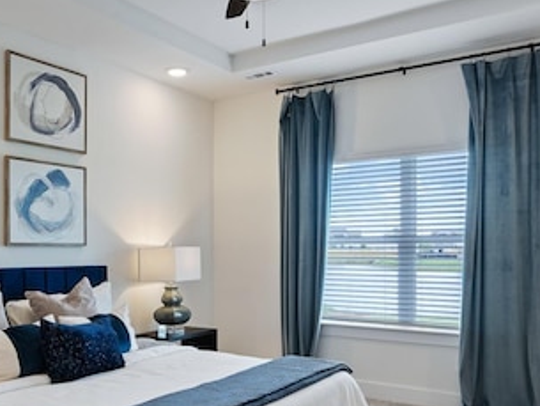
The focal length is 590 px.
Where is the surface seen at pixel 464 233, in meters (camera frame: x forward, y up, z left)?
(4.73, -0.25, -1.47)

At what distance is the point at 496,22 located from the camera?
4259 millimetres

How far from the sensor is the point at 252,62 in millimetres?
5082

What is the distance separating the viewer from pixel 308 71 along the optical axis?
521 centimetres

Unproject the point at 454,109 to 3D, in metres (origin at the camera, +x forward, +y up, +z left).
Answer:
(4.88, 0.70, -1.40)

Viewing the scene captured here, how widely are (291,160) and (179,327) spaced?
1781 millimetres

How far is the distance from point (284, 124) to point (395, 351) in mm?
2203

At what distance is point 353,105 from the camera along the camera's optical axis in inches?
208

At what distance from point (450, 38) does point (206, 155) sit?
241 centimetres

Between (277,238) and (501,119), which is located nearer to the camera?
(501,119)

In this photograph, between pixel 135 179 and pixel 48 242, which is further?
pixel 135 179

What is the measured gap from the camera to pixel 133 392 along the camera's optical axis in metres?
2.67

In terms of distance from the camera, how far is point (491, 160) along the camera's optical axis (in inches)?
182

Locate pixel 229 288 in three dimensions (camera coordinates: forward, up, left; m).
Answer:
(5.78, -0.85, 0.41)

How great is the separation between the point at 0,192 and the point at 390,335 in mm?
3274

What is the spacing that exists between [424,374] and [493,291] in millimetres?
895

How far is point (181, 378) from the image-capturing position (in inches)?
118

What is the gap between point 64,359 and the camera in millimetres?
2877

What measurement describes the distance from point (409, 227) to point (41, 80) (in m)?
3.10

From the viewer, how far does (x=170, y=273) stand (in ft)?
15.2

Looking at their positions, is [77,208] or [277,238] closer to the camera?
[77,208]
